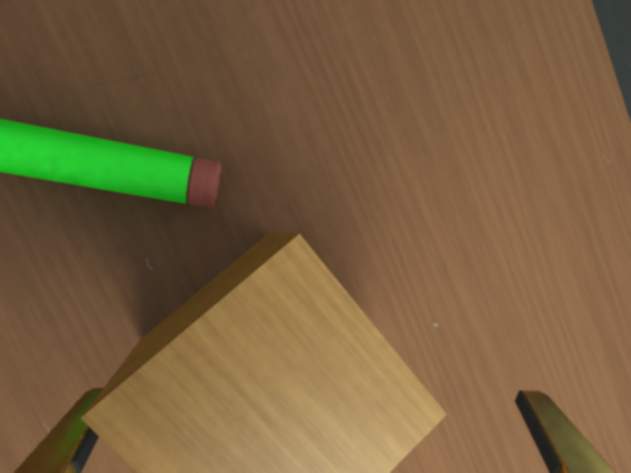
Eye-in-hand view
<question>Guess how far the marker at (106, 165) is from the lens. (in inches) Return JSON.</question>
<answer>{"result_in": 4.5}</answer>
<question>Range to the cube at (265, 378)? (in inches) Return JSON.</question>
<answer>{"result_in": 3.3}</answer>
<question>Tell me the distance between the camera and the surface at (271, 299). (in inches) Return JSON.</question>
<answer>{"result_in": 3.3}</answer>
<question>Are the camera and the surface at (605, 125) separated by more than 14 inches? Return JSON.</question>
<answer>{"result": false}</answer>
